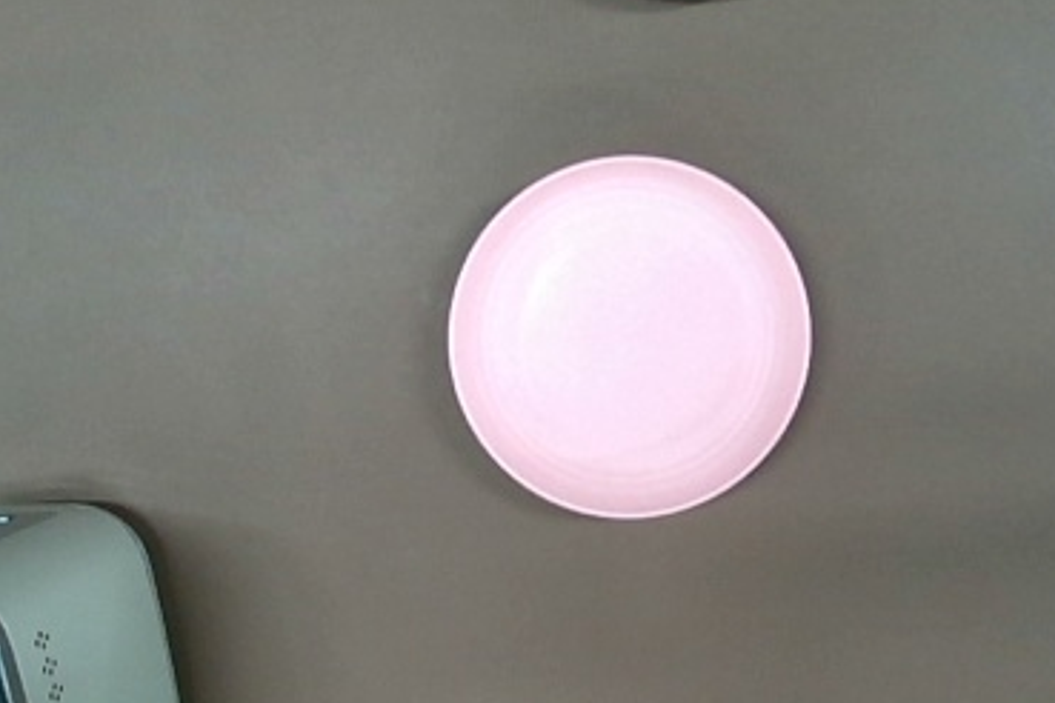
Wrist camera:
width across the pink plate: 7.9 in
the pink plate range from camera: 24.9 in
